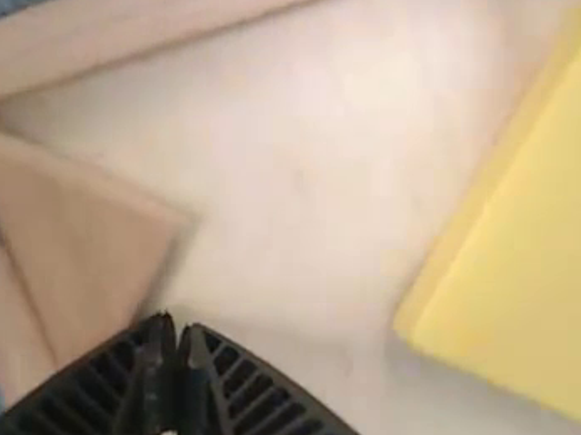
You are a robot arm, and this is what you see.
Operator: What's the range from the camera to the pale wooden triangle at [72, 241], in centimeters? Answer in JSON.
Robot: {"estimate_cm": 12.9}
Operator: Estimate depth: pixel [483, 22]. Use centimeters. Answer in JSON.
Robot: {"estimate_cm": 13.3}
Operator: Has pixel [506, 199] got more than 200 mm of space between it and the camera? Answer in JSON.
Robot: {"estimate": false}
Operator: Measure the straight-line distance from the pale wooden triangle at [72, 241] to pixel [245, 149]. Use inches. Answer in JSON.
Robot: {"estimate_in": 1.4}
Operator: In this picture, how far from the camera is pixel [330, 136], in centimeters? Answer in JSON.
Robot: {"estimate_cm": 13.6}
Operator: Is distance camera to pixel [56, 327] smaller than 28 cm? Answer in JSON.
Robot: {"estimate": true}
